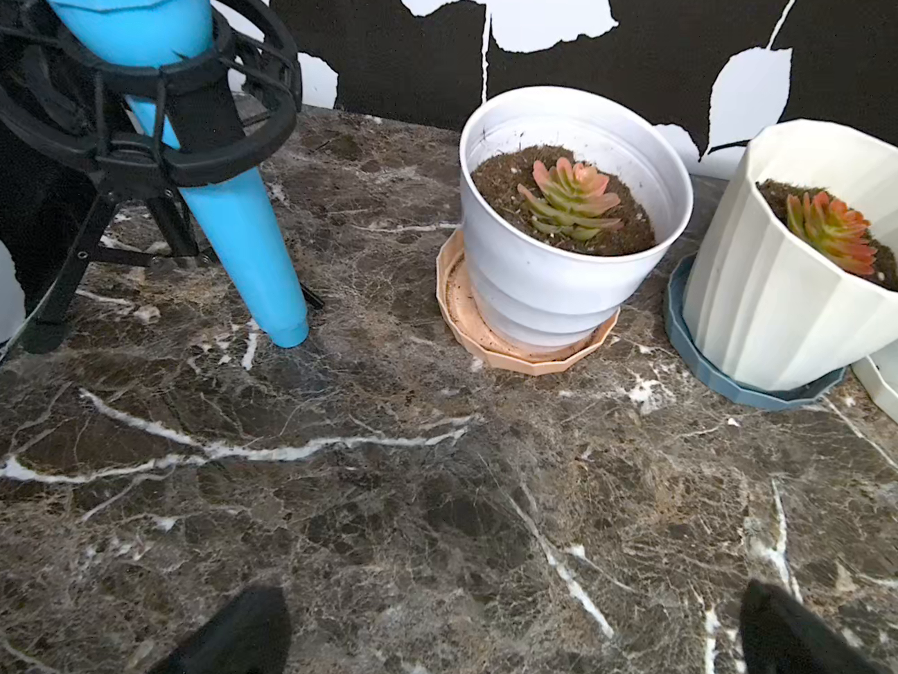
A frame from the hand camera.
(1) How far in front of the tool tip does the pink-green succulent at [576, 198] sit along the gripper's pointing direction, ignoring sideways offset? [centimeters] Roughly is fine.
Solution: 21 cm
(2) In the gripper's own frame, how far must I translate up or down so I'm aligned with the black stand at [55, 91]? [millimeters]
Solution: Up: 87 mm
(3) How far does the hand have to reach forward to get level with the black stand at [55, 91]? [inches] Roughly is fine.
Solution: 4 in
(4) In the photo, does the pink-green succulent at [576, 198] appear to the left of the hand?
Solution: No
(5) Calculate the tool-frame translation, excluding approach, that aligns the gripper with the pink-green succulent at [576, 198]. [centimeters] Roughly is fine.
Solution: Right: 4 cm, then up: 4 cm
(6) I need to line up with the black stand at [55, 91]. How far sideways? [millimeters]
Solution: Left: 148 mm
